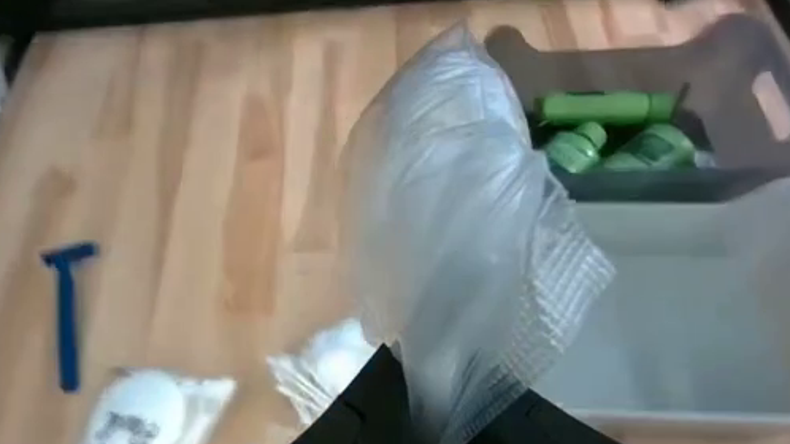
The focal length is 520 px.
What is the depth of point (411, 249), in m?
0.09
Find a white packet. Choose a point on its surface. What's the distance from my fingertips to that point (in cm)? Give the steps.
Where the fingertips would meet: at (433, 363), depth: about 10.9 cm
White packet: at (157, 411), depth: about 30.4 cm
Ahead = object depth - fingertip depth = 30.4 - 10.9 = 19.5 cm
Right of the fingertips: about -14.4 cm
Down from the fingertips: about 6.2 cm
Total distance = sqrt(ahead^2 + right^2 + down^2) = sqrt(19.5^2 + (-14.4)^2 + 6.2^2) = 25.0 cm
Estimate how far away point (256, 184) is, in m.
0.42
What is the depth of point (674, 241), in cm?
34.7
